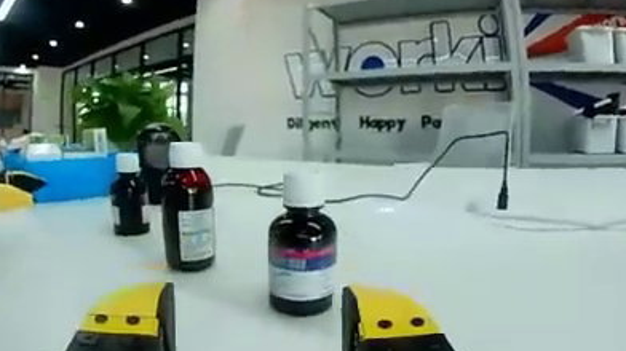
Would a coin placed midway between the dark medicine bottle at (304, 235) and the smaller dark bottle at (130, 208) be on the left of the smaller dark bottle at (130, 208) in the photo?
no
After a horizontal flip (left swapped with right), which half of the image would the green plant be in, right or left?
right
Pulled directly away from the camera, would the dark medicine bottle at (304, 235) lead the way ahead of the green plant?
no
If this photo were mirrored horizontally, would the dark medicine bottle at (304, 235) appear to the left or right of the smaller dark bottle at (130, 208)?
left
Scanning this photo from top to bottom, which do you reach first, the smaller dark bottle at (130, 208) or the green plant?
the green plant
